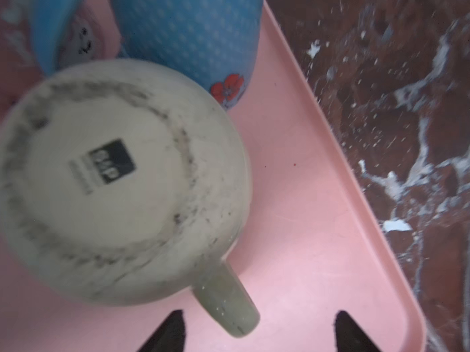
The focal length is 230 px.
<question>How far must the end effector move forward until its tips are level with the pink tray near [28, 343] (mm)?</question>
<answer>Something like 25 mm.</answer>
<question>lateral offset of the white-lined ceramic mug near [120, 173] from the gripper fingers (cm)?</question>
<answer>About 4.3 cm left, I think.</answer>
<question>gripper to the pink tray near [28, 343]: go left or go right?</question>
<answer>From what I can see, left.</answer>
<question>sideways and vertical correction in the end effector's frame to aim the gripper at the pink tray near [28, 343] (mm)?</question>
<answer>It's 140 mm left and 47 mm down.</answer>
